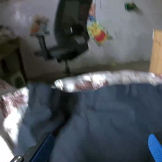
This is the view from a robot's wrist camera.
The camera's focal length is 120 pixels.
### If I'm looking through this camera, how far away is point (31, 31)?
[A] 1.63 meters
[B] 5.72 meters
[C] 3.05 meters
A

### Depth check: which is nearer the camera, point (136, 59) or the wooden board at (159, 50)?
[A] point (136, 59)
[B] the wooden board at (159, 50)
B

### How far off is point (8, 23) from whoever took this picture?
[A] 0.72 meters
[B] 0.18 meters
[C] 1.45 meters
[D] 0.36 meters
C

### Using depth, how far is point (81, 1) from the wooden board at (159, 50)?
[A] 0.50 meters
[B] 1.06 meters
B

